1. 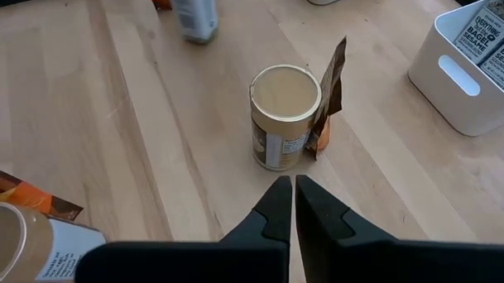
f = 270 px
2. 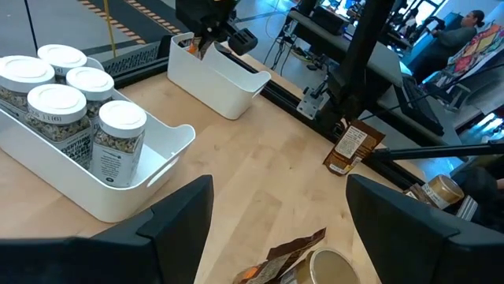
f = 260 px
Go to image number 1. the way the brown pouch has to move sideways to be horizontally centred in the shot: left.
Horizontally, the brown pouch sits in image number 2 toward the right.
